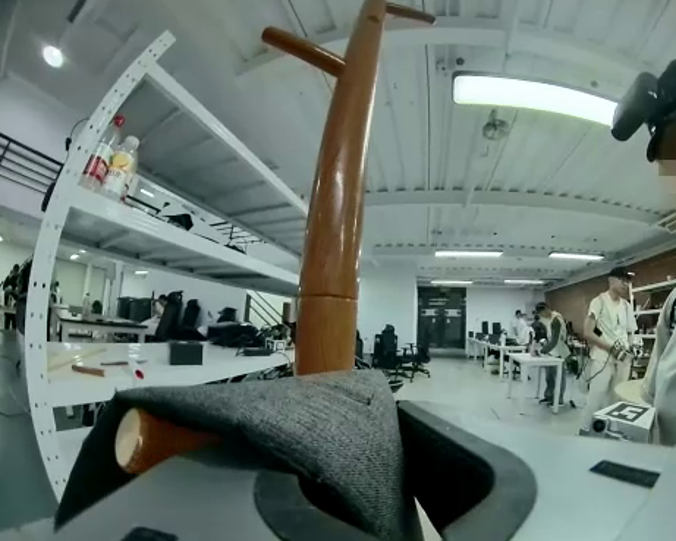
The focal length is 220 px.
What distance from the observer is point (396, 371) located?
4.571 meters

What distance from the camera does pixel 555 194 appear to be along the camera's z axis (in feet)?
6.447

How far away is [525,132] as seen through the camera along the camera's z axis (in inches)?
54.57

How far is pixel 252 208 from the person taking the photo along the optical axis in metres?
1.355

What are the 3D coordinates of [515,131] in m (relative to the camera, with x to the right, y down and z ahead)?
(1.483, -1.313, 1.423)

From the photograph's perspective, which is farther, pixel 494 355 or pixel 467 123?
pixel 494 355

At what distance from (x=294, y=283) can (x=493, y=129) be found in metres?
1.646

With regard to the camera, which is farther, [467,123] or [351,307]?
[467,123]

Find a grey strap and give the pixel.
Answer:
(313,436)

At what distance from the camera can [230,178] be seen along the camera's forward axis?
104.0 centimetres

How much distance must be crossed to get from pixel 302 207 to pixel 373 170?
153.7 centimetres

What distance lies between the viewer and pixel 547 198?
201.1 cm

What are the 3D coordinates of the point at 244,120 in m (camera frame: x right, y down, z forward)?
(-0.901, -1.367, 1.864)

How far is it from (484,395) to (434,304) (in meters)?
2.632

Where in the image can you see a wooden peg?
[154,439]

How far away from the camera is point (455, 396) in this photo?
2.878 meters

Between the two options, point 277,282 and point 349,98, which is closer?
point 349,98

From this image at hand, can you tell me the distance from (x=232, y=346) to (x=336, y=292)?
1284 mm

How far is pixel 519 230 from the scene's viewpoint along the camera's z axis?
3.063 m
